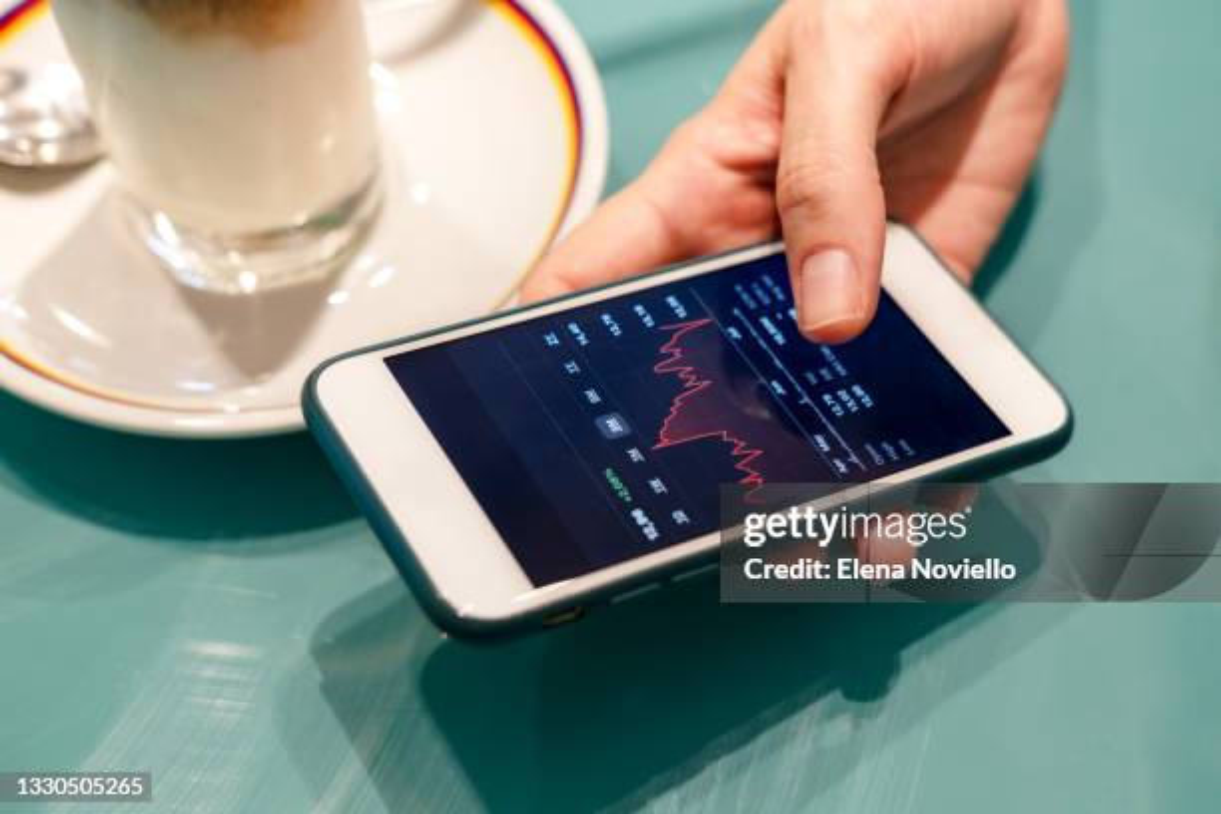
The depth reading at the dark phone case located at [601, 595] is 0.374 m.
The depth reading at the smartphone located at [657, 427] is 0.403 m.
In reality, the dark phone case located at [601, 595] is 0.059 m wide.
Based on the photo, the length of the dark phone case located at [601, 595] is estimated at 0.134 m.
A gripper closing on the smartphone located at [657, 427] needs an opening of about 0.060 m.
